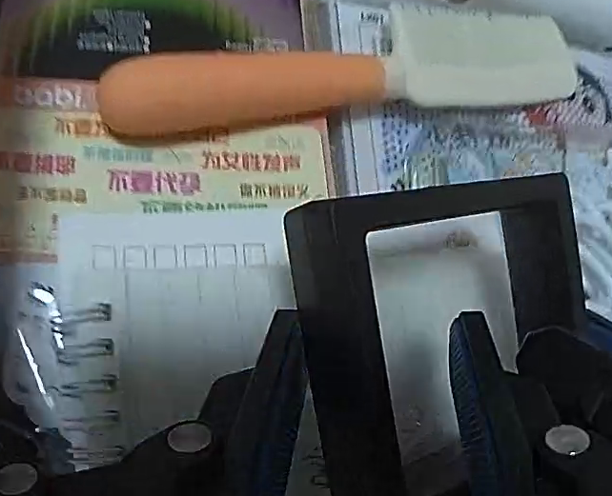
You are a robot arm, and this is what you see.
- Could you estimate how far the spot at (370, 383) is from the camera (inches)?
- Roughly 4.2 in from the viewpoint.
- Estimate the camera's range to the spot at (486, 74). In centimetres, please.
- I'd estimate 20.8 cm.
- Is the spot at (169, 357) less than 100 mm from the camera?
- No
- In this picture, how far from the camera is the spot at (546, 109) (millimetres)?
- About 231 mm.
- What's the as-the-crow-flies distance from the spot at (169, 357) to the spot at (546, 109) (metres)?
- Roughly 0.184 m in a straight line.
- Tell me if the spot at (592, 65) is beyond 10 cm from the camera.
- Yes
